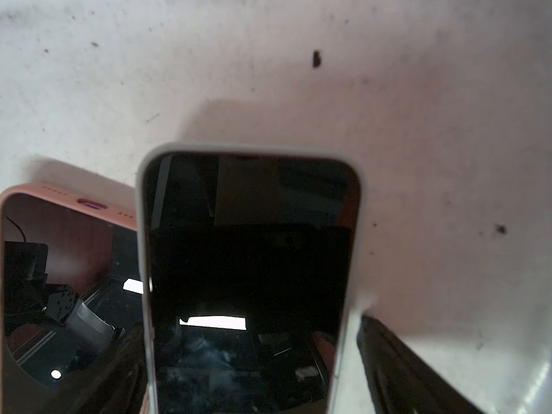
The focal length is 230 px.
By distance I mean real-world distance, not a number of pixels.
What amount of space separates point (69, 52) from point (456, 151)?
138 mm

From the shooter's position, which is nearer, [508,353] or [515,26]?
[515,26]

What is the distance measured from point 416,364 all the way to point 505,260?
49mm

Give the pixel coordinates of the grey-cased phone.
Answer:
(249, 250)

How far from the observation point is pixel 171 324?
0.085 m

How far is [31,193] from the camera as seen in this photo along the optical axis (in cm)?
8.2

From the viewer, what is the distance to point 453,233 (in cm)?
8.9

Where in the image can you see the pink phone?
(62, 286)

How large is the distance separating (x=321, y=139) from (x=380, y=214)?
0.109ft

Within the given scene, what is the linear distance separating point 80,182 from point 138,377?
0.244 feet

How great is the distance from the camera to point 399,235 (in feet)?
0.295

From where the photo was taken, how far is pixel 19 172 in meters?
0.087

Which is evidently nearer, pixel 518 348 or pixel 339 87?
pixel 339 87

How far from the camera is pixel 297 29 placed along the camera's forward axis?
0.075 m

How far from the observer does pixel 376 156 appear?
0.274ft

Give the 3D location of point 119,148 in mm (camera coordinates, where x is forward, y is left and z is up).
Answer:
(83, 60, 21)

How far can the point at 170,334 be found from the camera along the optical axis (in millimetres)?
85

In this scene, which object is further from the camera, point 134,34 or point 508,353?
point 508,353

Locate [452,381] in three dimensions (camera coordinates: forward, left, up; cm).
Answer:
(10.3, -7.1, -6.6)
